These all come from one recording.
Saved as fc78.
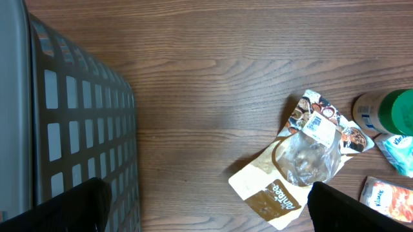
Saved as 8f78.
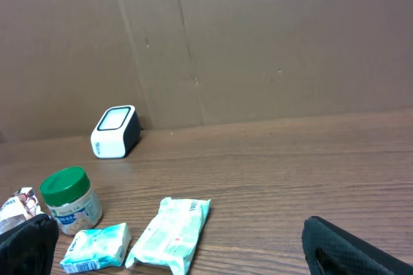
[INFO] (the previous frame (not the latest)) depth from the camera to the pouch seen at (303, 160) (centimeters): 33.5
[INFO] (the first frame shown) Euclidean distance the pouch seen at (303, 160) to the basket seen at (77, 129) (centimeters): 31.5
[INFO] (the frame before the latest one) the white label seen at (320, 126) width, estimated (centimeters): 4.8
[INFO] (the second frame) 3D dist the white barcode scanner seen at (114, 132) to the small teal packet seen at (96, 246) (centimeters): 30.4
